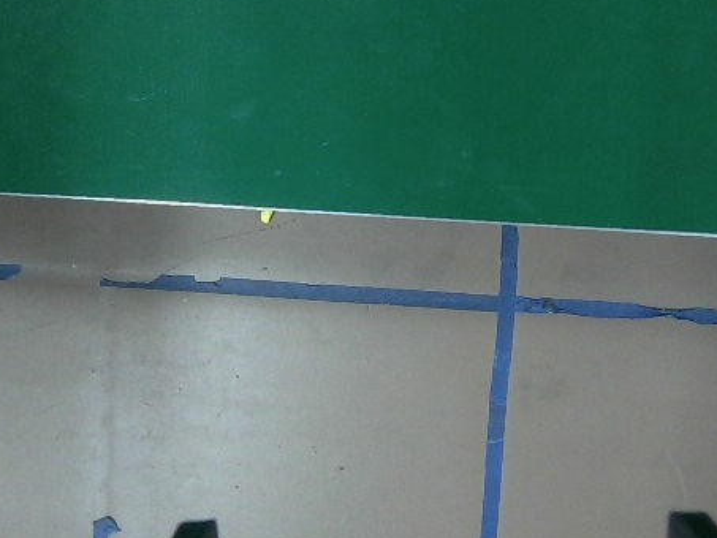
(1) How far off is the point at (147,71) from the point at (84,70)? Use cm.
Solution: 3.2
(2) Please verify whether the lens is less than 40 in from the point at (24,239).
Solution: yes
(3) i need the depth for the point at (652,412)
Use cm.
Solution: 43.3
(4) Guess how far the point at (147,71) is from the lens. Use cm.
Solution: 36.6
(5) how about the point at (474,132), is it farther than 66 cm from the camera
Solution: no
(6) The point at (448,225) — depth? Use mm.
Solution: 434
